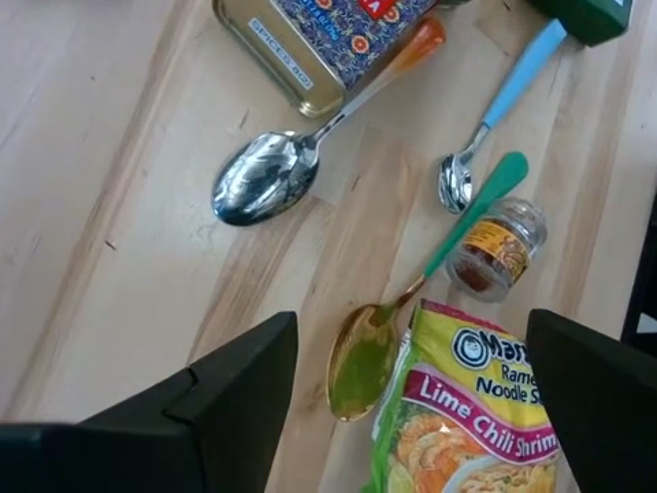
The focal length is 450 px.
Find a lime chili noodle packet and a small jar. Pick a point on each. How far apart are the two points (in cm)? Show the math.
Lime chili noodle packet: pixel (463, 432), depth ≈ 22.7 cm
Small jar: pixel (487, 262), depth ≈ 23.9 cm
Offset across the image ≈ 8.8 cm
Depth offset = 23.9 - 22.7 = 1.2 cm
Straight-line distance = √(offset across the image² + depth offset²) = √(8.8² + 1.2²) = 8.9 cm
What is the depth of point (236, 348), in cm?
8.3
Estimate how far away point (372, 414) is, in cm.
24.5
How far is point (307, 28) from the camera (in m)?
0.17
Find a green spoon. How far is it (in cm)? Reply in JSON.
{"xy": [363, 355], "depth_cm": 22.2}
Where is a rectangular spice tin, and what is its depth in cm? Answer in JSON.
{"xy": [323, 43], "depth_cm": 17.6}
